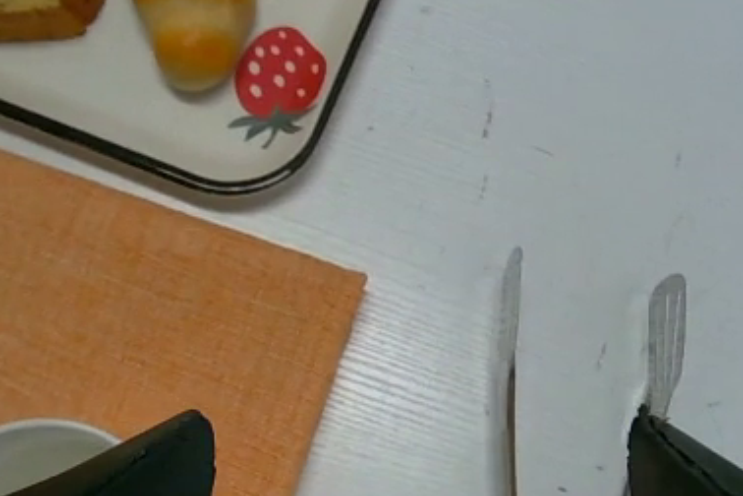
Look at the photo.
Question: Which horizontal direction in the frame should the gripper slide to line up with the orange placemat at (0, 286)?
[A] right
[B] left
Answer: B

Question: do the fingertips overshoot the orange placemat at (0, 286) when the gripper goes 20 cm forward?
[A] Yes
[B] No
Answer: A

